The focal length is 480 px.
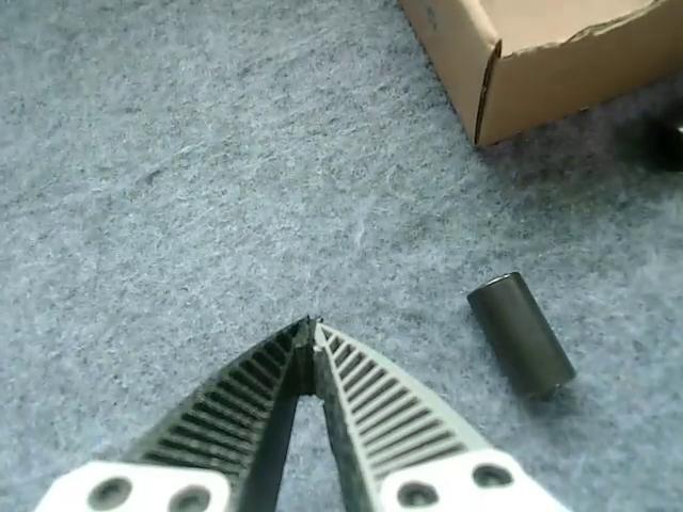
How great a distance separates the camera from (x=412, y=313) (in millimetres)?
159

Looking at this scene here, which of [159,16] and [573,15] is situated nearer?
[573,15]

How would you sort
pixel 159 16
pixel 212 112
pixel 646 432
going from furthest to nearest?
1. pixel 159 16
2. pixel 212 112
3. pixel 646 432

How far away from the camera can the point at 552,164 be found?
164mm

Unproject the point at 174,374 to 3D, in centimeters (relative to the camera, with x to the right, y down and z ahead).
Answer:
(-5.8, 4.2, 17.0)

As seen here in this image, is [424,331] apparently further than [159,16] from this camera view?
No

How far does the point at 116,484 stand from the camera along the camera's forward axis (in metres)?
0.074

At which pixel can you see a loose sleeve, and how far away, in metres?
(522, 333), 0.137 metres

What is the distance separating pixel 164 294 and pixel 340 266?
6.7cm

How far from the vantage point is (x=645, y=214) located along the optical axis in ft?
0.504

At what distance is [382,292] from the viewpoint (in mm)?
163

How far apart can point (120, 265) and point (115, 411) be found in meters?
0.054

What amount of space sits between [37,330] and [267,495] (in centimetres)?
14.3

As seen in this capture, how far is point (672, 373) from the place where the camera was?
0.459 ft

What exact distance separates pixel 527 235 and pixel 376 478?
4.22 inches

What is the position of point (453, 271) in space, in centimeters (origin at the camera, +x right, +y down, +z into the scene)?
(3.7, 0.5, 16.1)

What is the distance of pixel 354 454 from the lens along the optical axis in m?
0.085

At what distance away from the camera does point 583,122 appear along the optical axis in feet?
0.545
